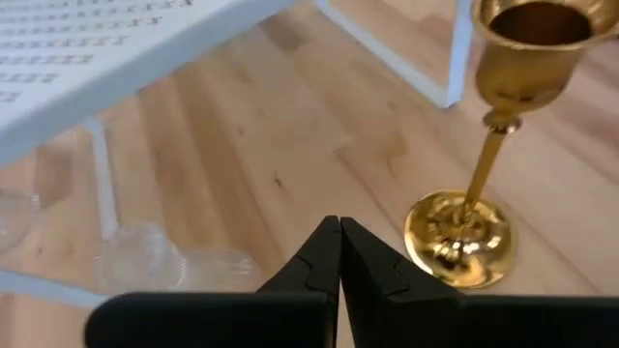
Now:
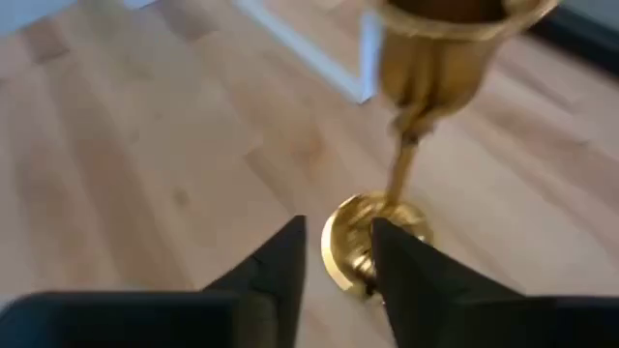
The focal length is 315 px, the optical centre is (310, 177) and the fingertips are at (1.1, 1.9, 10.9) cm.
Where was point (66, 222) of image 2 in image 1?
[187, 192]
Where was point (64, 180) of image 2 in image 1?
[186, 159]
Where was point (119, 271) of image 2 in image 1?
[227, 233]
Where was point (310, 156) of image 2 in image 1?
[394, 154]
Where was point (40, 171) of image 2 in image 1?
[168, 151]
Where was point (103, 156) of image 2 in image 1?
[216, 144]
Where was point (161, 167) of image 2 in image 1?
[262, 157]
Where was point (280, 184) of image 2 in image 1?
[365, 178]
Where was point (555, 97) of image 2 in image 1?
out of view
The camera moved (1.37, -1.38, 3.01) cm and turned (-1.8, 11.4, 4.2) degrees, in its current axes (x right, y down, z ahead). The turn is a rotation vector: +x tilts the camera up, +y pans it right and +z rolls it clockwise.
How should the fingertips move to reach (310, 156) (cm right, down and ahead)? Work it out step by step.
Same point in image 1: (394, 154)
Lens distortion: small
Without the rotation = (394, 154) rotated by (1.8, -11.4, -4.2) degrees = (327, 141)
Parallax in x = 327 - 310 = 17 px
Pixels from centre = 327 - 310 = 17 px
Depth = (focal length * move right - pixels from centre * move ahead) / parallax = (315 * 1.37 - 17 * 3.01) / 17 = (431.55 - 51.17) / 17 = 380.38 / 17 = 22.4 cm
Right of the camera = (x - centre x) * depth / focal length = (310 - 310) * 22.4 / 315 = 0.0 cm
Down from the camera = (y - centre y) * depth / focal length = (156 - 177) * 22.4 / 315 = -1.5 cm
Offset = (right, down, depth) - fingertips = (0.0, -1.5, 22.4) - (1.1, 1.9, 10.9) = (-1.1, -3.4, 11.5) cm
Between the fingers? no
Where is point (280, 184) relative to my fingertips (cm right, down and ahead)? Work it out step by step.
Same point in image 1: (365, 178)
Lens distortion: small
Without the rotation = (365, 178) rotated by (1.8, -11.4, -4.2) degrees = (301, 166)
Parallax in x = 301 - 280 = 21 px
Pixels from centre = 301 - 310 = -9 px
Depth = (focal length * move right - pixels from centre * move ahead) / parallax = (315 * 1.37 - (-9) * 3.01) / 21 = (431.55 - (-27.09)) / 21 = 458.64 / 21 = 21.8 cm
Right of the camera = (x - centre x) * depth / focal length = (280 - 310) * 21.8 / 315 = -2.1 cm
Down from the camera = (y - centre y) * depth / focal length = (184 - 177) * 21.8 / 315 = 0.5 cm
Offset = (right, down, depth) - fingertips = (-2.1, 0.5, 21.8) - (1.1, 1.9, 10.9) = (-3.2, -1.4, 10.9) cm
Between the fingers? no
